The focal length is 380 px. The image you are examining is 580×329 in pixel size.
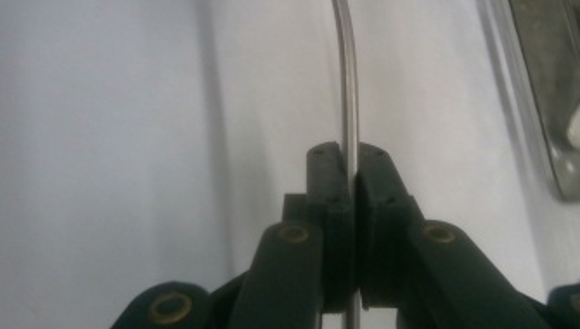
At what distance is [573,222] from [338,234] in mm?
192

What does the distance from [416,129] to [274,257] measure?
0.12 meters

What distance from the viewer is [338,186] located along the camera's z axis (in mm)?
81

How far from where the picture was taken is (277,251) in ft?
0.21

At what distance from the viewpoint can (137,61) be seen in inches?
4.93

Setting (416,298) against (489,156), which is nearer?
(416,298)

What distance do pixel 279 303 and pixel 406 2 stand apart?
16.9cm

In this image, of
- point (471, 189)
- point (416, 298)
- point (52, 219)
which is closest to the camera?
point (416, 298)

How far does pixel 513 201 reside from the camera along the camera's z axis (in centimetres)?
18.2

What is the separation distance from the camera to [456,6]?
19.1 centimetres

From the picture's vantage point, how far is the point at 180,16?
0.437ft

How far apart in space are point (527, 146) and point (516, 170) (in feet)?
0.06

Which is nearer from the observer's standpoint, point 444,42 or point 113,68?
point 113,68

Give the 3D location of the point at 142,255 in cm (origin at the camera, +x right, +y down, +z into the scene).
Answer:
(-4.4, 2.7, 11.7)

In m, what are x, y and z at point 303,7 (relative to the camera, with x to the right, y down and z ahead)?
(0.006, -0.065, 0.154)

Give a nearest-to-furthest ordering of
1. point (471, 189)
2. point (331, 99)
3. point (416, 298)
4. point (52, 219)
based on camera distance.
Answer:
point (416, 298) → point (52, 219) → point (331, 99) → point (471, 189)

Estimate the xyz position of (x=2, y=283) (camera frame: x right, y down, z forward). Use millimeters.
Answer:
(-75, 31, 103)

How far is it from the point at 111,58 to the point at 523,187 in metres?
0.20

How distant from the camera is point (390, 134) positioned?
160 mm

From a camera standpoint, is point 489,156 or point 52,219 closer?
point 52,219

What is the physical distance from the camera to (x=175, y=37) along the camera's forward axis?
0.431 ft

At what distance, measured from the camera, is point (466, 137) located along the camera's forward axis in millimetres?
177

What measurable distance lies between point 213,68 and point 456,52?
12.5 cm
